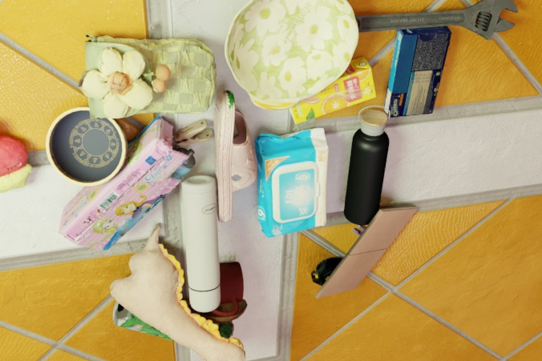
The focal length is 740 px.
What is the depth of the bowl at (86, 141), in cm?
106.2
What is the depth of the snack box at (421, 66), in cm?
115.5
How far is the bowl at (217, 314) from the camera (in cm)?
133.5
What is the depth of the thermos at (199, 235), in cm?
117.7
